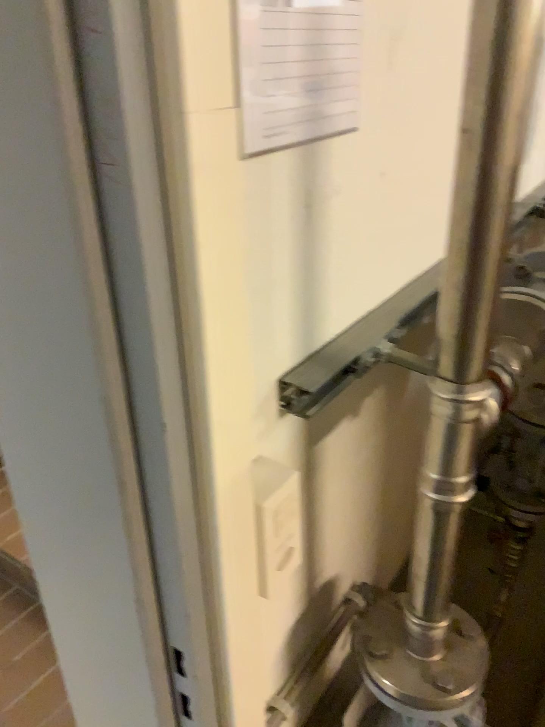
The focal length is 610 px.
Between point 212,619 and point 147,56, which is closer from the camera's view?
point 147,56

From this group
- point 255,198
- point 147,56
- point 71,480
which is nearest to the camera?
point 147,56

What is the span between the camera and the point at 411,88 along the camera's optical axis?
2.71ft

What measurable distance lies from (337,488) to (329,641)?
285 millimetres

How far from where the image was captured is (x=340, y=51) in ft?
2.06

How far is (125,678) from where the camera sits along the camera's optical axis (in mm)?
720

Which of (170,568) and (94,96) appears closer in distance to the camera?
(94,96)

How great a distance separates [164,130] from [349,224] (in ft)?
1.31

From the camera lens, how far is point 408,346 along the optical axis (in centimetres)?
91

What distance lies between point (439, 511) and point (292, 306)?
0.29 metres

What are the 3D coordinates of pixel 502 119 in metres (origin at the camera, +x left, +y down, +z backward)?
(-0.19, -0.20, -0.50)

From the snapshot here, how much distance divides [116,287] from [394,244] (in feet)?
1.72

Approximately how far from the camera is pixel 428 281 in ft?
3.00

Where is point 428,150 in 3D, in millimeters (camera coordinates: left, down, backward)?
(-229, -298, -883)

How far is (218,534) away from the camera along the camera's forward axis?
59 cm

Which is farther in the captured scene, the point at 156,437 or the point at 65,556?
the point at 65,556

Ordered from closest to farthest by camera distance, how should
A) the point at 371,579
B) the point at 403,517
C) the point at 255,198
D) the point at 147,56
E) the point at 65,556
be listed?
the point at 147,56, the point at 255,198, the point at 65,556, the point at 371,579, the point at 403,517

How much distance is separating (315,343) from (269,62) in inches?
13.1

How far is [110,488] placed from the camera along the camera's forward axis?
1.88 feet

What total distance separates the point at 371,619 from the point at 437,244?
56cm

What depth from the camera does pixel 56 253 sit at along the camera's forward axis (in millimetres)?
480

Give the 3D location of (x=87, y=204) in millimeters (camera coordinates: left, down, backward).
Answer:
(137, -113, -455)

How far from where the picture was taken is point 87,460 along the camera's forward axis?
22.7 inches
